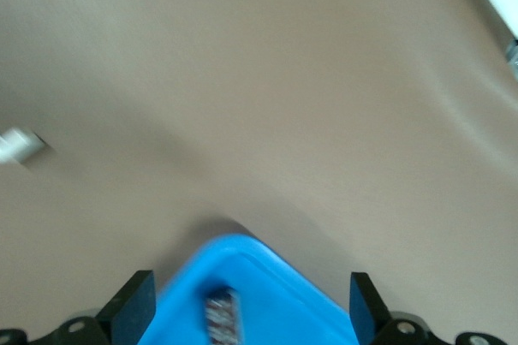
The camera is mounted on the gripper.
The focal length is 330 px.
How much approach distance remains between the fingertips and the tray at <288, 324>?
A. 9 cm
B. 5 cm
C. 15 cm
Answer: C.
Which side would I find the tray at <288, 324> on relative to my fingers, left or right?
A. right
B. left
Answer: A.
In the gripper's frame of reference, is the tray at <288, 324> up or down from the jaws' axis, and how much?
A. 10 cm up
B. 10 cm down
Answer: B.
